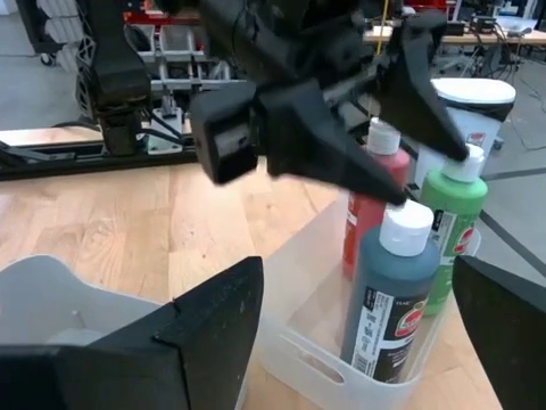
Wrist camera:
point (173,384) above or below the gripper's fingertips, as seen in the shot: Below.
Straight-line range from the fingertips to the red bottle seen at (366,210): 223 mm.
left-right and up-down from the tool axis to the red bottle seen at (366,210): 29 mm right, 62 mm down.
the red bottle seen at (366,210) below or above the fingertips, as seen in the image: Above.
